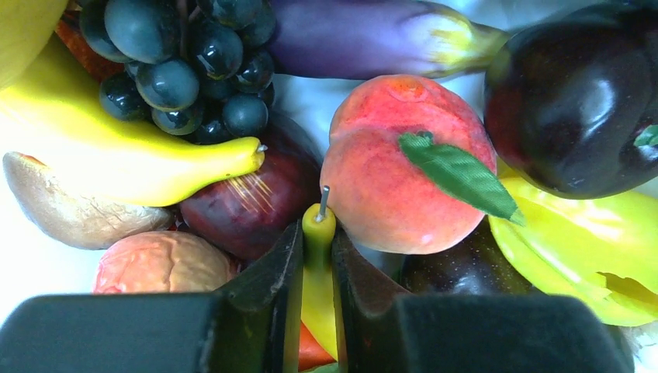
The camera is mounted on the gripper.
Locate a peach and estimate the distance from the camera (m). (407, 163), 0.111 m
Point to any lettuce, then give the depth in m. Not visible
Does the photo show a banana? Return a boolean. True
